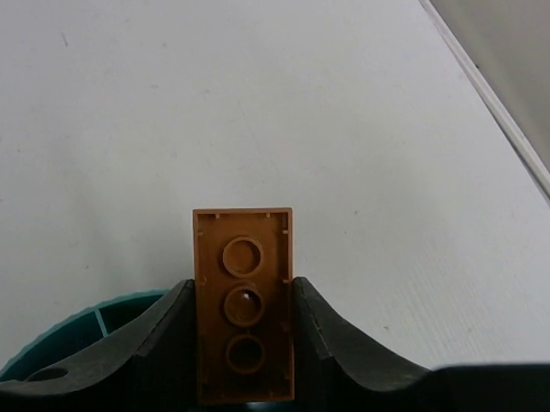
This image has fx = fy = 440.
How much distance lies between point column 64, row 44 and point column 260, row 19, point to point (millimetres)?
Roughly 138 millimetres.

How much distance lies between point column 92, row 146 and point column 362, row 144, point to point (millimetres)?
Roughly 179 millimetres.

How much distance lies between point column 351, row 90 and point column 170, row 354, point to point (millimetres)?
Roughly 269 millimetres.

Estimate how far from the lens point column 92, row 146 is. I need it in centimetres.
It's 27.2 centimetres away.

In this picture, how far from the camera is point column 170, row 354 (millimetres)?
Point column 170, row 354 sits about 99 millimetres away.

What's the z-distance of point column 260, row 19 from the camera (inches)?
It's about 13.1 inches away.

